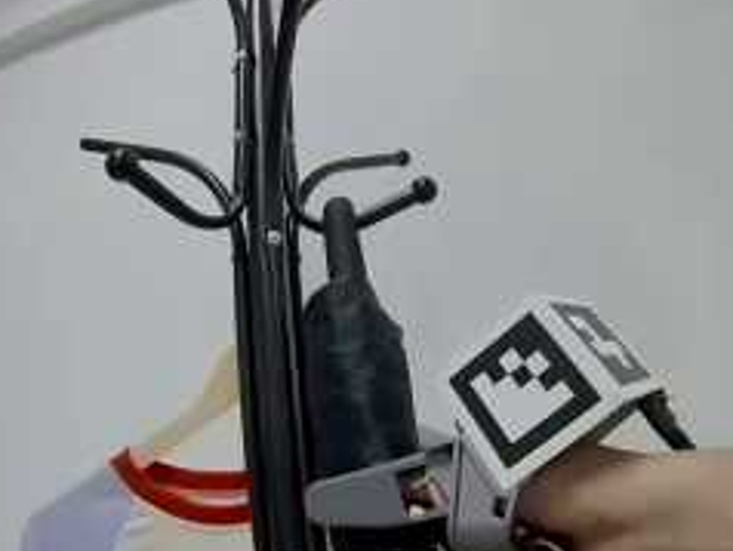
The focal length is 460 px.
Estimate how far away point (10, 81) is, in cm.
94.1
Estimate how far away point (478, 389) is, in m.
0.207
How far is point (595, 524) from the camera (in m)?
0.190
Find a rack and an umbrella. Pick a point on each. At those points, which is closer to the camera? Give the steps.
Rack: at (269, 146), depth ≈ 35.7 cm
Umbrella: at (355, 361), depth ≈ 29.3 cm
Compare the depths: 29.3 < 35.7
Answer: umbrella
